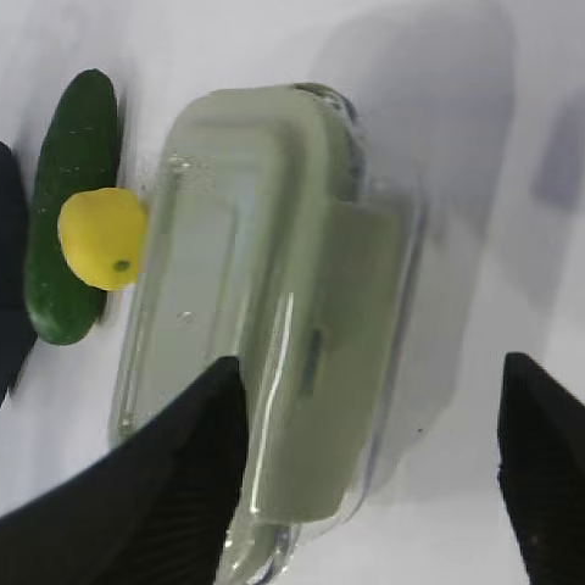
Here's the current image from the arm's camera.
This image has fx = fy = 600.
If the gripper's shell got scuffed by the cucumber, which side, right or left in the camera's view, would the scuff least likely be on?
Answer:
Right.
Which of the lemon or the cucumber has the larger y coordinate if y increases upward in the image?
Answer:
The cucumber.
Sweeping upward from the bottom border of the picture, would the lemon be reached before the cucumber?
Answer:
Yes.
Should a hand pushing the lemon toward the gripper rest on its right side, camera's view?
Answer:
No.
